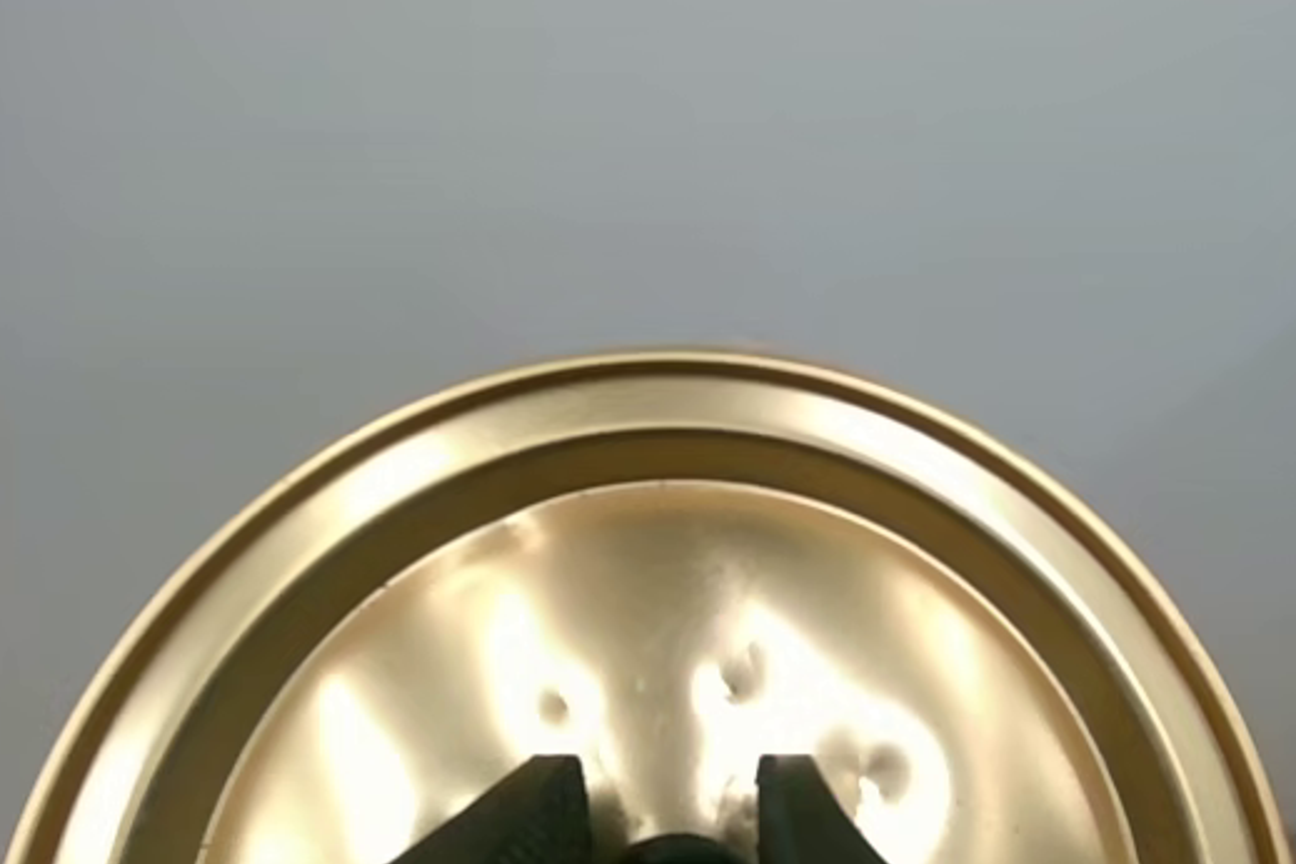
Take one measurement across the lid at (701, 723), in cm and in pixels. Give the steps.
True size ≈ 15.7 cm
Opposite edges: (103, 669), (1260, 775)
Size in the image = √((1260 − 103)² + (775 − 669)²) = 1162 px
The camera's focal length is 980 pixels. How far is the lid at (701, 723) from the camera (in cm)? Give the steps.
Depth = focal length × true size / size in the image = 980 × 15.7 / 1162 = 13.2 cm
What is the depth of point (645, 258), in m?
0.310
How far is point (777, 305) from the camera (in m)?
0.334
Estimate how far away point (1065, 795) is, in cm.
14.2
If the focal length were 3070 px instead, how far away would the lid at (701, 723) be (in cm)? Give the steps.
Depth = focal length × true size / size in the image = 3070 × 15.7 / 1162 = 41.5 cm
